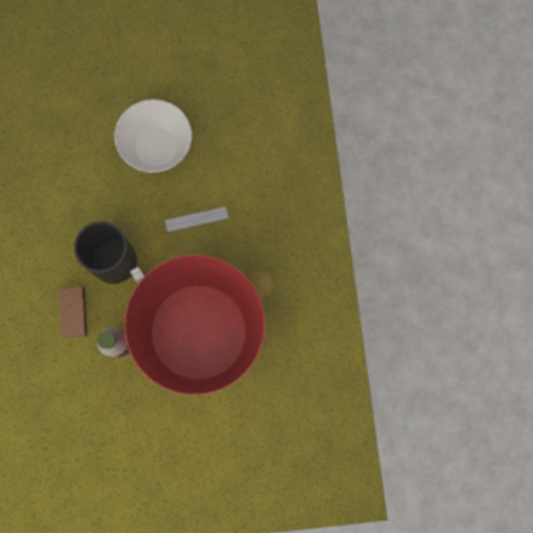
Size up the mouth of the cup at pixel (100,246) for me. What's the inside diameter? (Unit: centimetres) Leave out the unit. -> 8.6
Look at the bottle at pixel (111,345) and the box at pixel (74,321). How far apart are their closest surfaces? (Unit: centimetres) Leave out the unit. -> 4.5
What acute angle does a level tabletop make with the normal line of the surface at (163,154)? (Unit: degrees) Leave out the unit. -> 90
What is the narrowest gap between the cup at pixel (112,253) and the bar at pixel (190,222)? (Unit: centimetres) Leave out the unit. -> 7.7
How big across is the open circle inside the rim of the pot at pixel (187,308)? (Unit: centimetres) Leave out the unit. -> 22.9
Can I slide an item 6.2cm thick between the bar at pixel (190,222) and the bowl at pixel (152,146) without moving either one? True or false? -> True.
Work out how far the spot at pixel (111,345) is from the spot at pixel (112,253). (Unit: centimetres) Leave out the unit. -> 24.6
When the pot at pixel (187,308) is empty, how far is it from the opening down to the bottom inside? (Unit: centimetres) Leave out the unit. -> 18.5
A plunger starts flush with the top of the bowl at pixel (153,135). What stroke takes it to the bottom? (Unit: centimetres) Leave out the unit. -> 5.7
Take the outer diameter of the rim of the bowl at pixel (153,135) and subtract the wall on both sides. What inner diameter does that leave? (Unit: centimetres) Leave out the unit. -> 15.0
